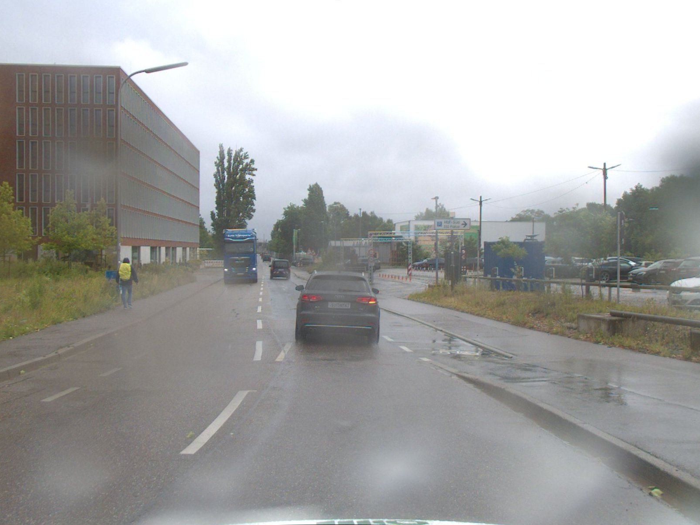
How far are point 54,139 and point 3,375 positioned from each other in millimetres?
71898

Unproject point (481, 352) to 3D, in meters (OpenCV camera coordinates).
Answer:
(2.52, 1.65, 13.61)

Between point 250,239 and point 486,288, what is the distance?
92.3ft

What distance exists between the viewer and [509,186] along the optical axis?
100ft

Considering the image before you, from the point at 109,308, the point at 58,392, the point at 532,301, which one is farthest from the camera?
the point at 109,308

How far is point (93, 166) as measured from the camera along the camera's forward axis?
2969 inches

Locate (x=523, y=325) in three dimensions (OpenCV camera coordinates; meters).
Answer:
(4.44, 1.53, 18.21)

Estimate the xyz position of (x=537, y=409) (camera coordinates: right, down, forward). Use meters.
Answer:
(2.02, 1.51, 7.68)

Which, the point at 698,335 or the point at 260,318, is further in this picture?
the point at 260,318

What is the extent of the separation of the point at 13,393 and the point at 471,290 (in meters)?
22.6

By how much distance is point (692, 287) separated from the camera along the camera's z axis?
16.9 m

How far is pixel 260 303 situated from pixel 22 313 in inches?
419

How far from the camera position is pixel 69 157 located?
2968 inches

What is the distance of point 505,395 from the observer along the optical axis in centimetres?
857

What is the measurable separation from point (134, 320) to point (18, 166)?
209 feet

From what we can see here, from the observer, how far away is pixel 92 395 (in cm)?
822

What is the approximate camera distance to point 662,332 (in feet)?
44.1

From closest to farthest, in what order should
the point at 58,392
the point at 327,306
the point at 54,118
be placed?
the point at 58,392
the point at 327,306
the point at 54,118

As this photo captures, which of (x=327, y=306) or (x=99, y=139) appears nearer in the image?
(x=327, y=306)

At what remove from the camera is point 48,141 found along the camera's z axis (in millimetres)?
75101

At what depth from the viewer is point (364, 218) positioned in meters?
30.8

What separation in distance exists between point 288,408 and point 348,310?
642 cm
